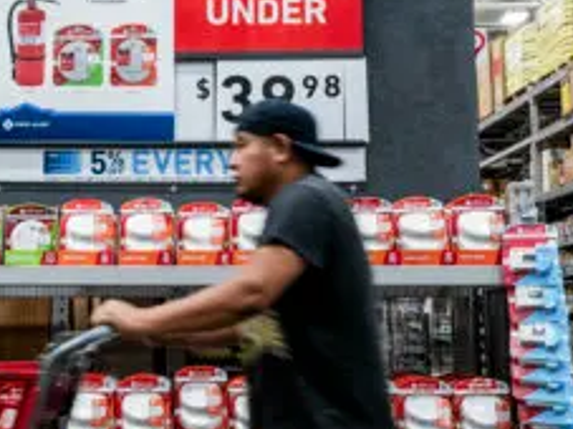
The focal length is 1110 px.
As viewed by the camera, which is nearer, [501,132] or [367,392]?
[367,392]

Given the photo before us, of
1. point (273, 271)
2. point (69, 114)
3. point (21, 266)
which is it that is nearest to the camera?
point (273, 271)

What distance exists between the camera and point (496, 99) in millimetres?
13306

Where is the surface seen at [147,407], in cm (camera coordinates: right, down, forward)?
(-40, 56, 321)

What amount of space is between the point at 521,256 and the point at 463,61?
103 centimetres

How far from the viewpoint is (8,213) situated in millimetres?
3298

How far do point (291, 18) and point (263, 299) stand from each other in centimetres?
198

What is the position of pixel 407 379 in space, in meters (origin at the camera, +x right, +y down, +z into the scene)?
(0.34, 0.48, 3.34)

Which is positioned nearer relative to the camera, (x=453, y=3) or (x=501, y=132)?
(x=453, y=3)

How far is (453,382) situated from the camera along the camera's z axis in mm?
3318

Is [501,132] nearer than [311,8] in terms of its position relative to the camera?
No

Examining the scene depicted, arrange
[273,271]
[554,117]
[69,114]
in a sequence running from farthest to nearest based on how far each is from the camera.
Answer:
[554,117]
[69,114]
[273,271]

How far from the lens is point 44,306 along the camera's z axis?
156 inches

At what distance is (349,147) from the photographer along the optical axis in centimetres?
393

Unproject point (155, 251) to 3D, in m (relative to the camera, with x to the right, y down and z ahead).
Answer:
(-0.38, 0.11, 3.24)

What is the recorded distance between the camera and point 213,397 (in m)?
3.24

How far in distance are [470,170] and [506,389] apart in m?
0.97

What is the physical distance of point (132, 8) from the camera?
3.88m

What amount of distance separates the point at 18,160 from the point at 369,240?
52.8 inches

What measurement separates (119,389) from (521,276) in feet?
3.84

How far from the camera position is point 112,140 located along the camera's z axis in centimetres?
383

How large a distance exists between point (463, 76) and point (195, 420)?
159 cm

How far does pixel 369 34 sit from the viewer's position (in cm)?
399
